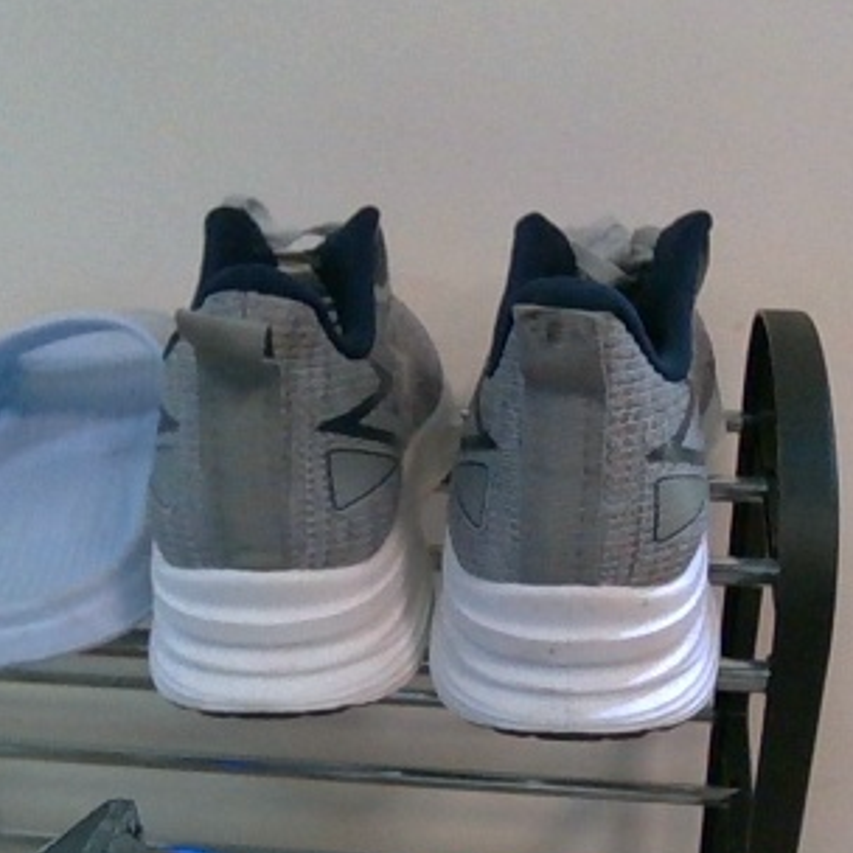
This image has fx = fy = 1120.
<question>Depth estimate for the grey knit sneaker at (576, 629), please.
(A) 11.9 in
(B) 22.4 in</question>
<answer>A</answer>
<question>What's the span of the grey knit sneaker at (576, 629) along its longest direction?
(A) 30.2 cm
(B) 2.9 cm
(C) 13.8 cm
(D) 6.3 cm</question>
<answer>C</answer>
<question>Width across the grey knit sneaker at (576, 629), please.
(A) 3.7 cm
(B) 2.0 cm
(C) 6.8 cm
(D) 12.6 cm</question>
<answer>C</answer>
